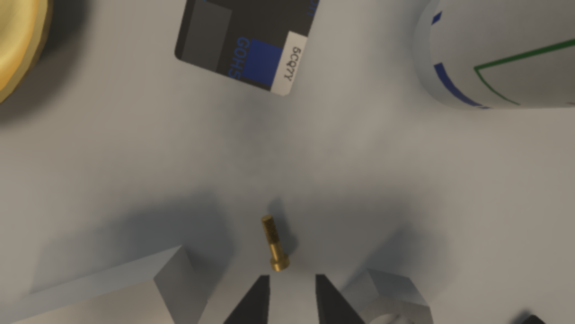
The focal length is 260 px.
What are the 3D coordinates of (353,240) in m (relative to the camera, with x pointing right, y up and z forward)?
(0.033, -0.039, 0.128)

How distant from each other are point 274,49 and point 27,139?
0.125 m

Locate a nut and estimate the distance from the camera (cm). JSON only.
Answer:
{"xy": [386, 298], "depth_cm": 11.0}

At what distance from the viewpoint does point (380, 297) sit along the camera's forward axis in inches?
4.32

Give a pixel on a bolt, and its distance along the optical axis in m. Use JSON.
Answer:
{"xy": [275, 245], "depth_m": 0.121}

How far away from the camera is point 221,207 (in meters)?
0.126

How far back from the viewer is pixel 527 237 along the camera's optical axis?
125mm

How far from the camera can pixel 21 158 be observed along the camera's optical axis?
0.411 feet

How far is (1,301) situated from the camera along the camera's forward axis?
0.140 metres

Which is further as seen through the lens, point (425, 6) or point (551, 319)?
point (551, 319)

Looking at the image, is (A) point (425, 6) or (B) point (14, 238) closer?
(A) point (425, 6)

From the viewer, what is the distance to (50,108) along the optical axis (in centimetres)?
12.0

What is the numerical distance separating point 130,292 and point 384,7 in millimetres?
158

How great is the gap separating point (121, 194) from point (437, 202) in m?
0.153

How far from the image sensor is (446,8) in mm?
87

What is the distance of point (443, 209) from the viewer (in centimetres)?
12.3

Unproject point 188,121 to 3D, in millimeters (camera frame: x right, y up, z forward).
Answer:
(-46, 19, 120)

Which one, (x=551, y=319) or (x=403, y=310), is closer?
(x=403, y=310)

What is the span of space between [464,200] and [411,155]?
0.034 metres
